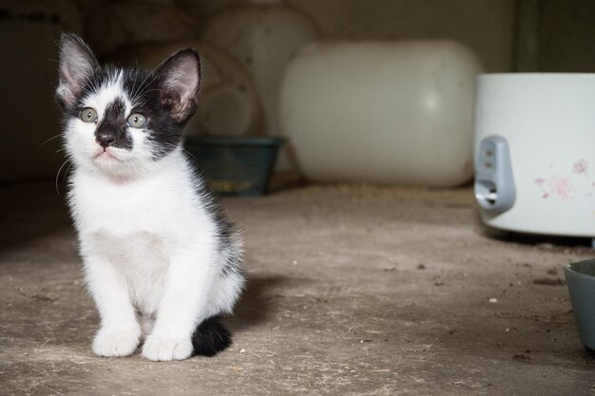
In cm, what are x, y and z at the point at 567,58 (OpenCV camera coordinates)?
(179, -92, 534)

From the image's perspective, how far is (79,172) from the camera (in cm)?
178

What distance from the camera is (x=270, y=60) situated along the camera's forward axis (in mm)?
5844

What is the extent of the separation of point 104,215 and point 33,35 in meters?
3.67

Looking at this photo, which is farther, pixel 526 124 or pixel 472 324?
pixel 526 124

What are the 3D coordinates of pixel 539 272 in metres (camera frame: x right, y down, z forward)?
(0.81, 0.25, 2.71)

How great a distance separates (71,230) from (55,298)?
4.00 feet

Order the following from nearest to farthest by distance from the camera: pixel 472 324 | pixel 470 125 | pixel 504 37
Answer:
pixel 472 324 → pixel 470 125 → pixel 504 37

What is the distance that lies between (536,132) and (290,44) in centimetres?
313

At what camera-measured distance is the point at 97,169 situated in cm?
171

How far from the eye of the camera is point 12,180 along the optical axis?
4926mm

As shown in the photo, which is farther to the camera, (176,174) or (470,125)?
(470,125)

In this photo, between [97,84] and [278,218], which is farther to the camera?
[278,218]

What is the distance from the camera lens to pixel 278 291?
239 centimetres

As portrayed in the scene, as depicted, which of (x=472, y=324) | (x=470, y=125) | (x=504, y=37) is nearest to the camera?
(x=472, y=324)

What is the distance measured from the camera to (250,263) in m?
2.82

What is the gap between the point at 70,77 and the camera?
5.89ft

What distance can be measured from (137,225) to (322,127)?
337 cm

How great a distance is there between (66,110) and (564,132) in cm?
190

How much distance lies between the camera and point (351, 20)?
614 cm

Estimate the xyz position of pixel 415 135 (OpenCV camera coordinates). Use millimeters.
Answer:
(703, -373, 4805)

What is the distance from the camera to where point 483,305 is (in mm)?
2258

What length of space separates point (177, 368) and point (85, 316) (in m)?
0.54
